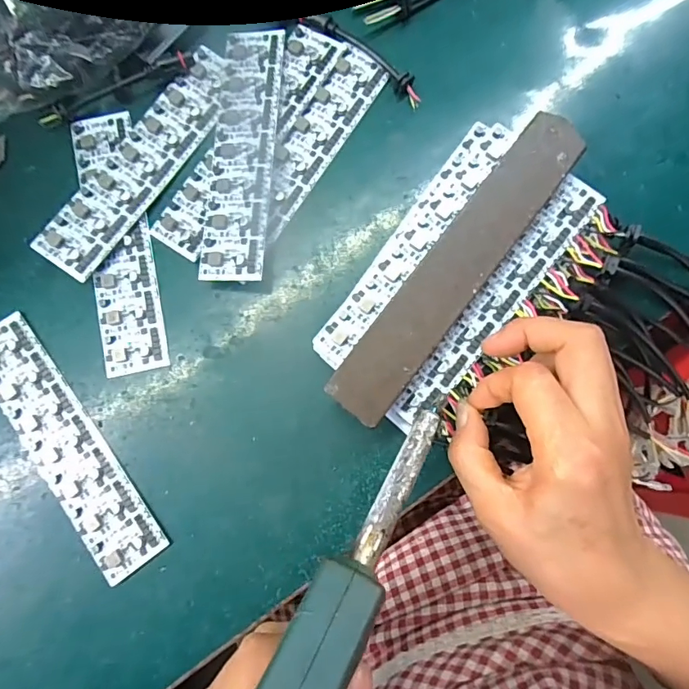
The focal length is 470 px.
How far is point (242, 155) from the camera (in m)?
0.30
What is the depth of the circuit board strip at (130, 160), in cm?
30.1
